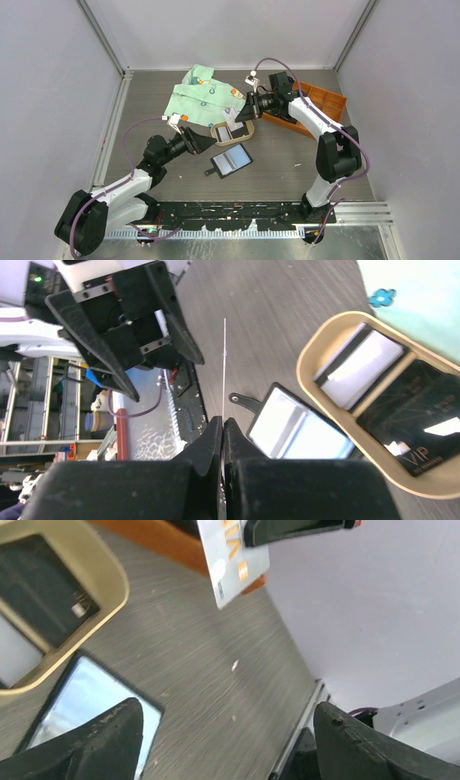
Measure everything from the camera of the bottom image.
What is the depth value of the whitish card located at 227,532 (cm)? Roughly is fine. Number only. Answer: 19
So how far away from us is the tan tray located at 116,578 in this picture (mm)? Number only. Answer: 348
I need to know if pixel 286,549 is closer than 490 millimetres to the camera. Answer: No
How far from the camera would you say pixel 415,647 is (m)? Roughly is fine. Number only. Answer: 0.72
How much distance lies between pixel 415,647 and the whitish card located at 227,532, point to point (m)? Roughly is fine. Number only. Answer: 0.65
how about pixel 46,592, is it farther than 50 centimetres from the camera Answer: No
